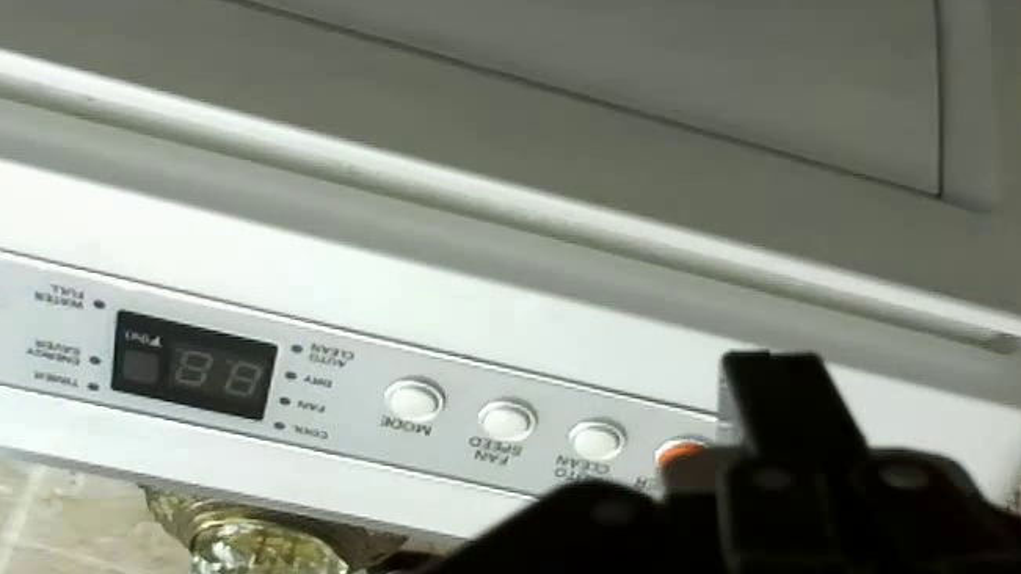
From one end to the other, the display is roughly 4.0 cm.
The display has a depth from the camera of 29.9 cm.
